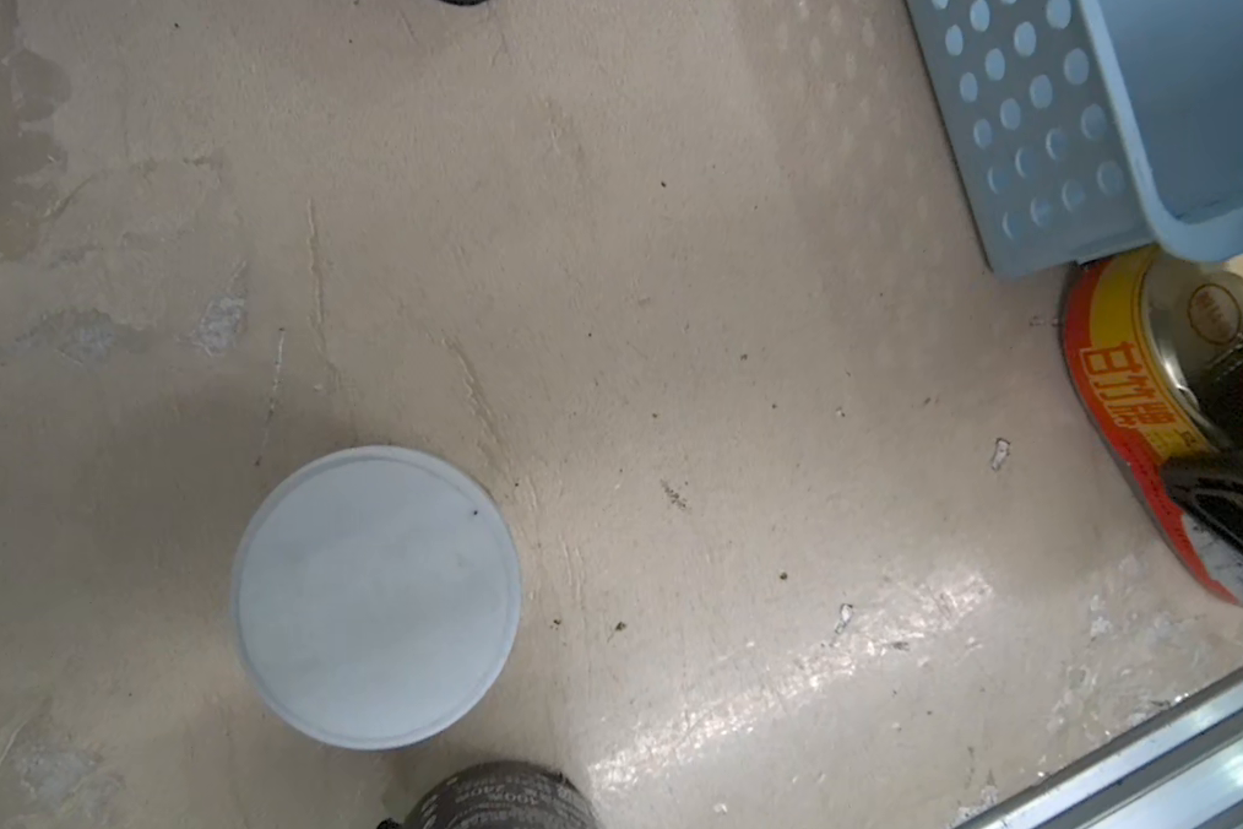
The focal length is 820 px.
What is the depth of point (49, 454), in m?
0.244
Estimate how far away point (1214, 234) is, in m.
0.212
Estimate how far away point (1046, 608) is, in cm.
29.7
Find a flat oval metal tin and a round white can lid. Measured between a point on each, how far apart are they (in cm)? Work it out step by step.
Flat oval metal tin: at (1210, 372), depth ≈ 26.4 cm
Round white can lid: at (380, 594), depth ≈ 18.8 cm
Gap across the image ≈ 24.8 cm
Depth gap = 26.4 - 18.8 = 7.6 cm
Straight-line distance = √(gap across the image² + depth gap²) = √(24.8² + 7.6²) = 25.9 cm
